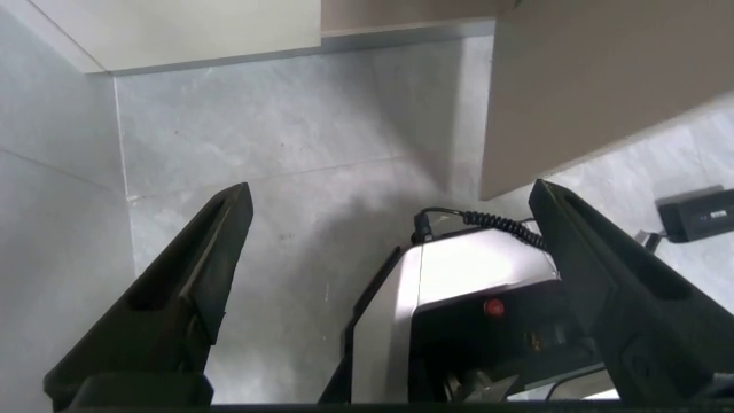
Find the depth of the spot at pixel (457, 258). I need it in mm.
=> It's roughly 563 mm from the lens.
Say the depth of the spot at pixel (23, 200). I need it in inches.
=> Close to 19.4 in.
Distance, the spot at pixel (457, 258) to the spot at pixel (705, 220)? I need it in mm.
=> I'd say 721 mm.
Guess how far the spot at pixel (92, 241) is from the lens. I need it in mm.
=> That's 630 mm.
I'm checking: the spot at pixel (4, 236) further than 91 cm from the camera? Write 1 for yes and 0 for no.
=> 0
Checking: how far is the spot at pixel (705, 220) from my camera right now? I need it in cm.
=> 86.0 cm or so.
